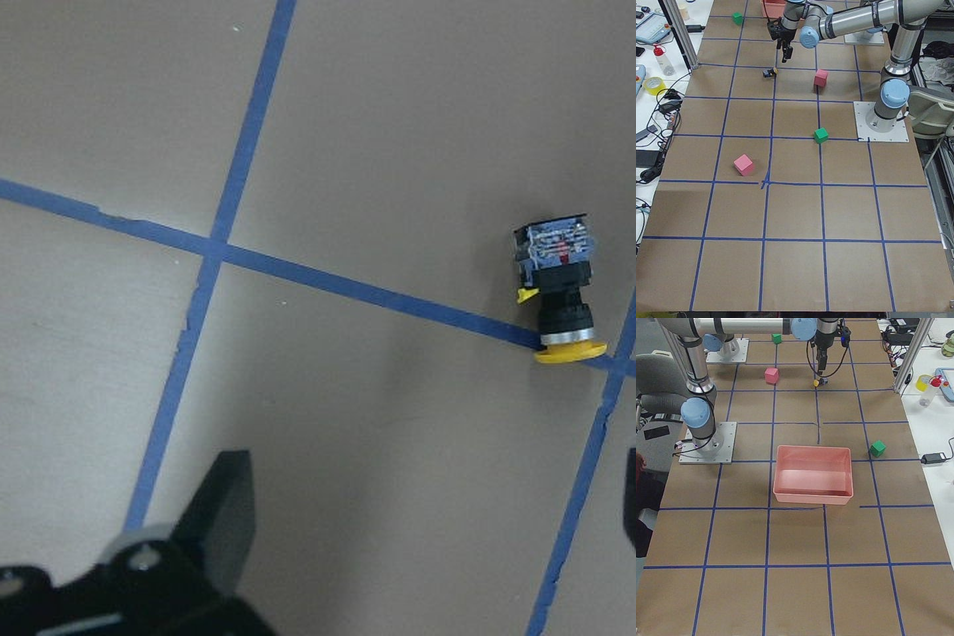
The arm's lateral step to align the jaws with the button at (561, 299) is 7.4 cm to the right.
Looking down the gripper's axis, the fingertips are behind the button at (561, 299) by 17.6 cm.
